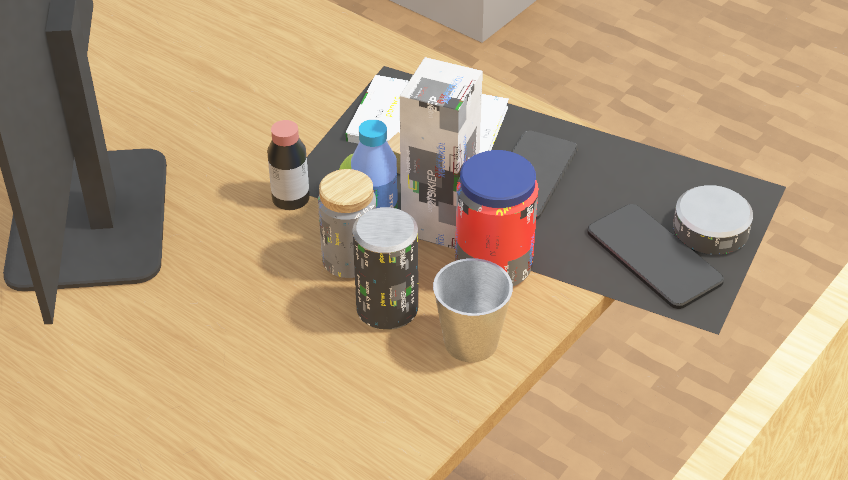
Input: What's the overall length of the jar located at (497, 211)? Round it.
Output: 0.1 m.
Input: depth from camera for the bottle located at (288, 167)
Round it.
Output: 1.6 m.
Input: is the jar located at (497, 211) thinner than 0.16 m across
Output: Yep.
